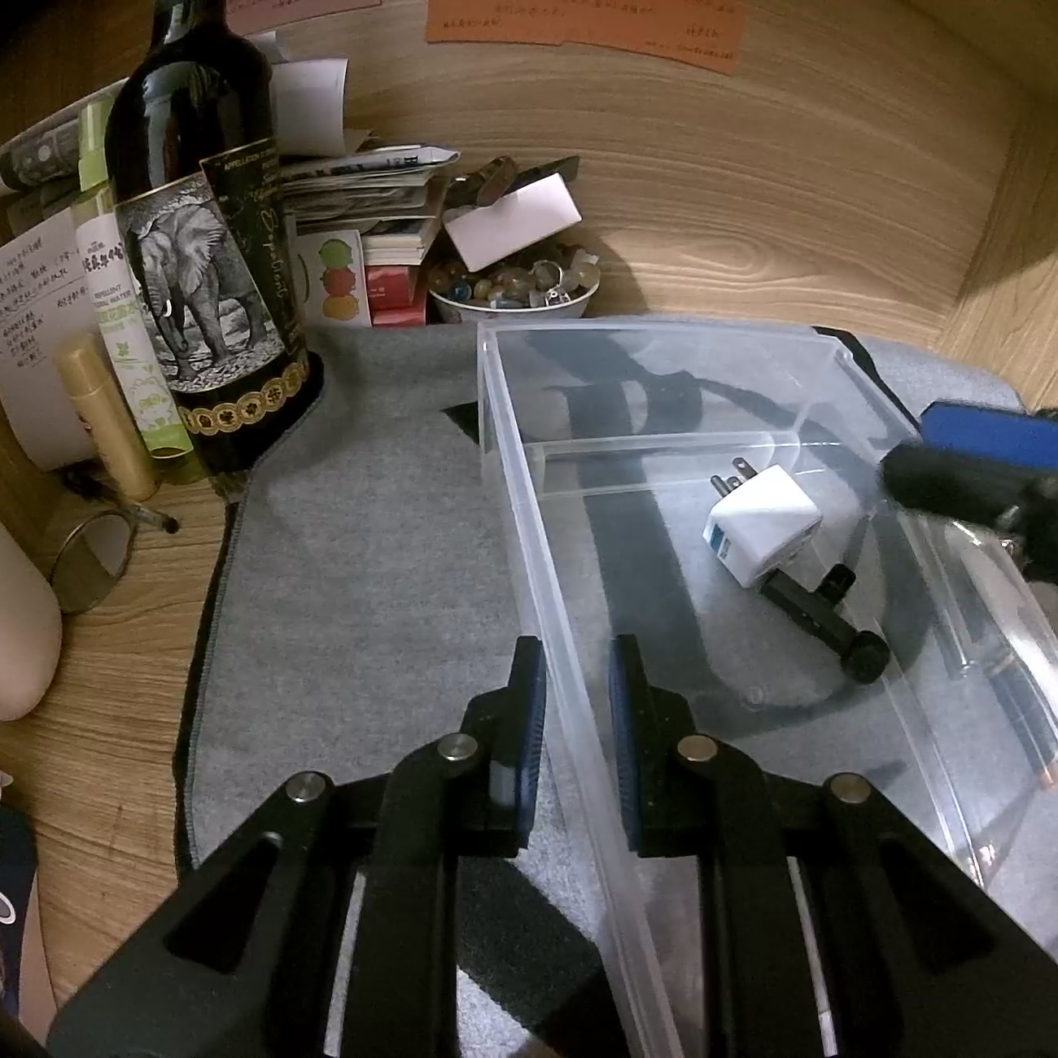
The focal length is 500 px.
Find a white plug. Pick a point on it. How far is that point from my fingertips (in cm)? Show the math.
Where the fingertips would meet: pixel (580, 657), depth ≈ 13.1 cm
White plug: pixel (763, 516), depth ≈ 17.8 cm
Ahead = object depth - fingertip depth = 17.8 - 13.1 = 4.7 cm
Right of the fingertips ≈ 6.8 cm
Down from the fingertips ≈ -3.9 cm
Distance = √(ahead² + right² + down²) = √(4.7² + 6.8² + (-3.9)²) = 9.1 cm
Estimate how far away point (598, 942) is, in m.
0.109
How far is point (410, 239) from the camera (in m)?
0.209
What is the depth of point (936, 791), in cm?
14.2
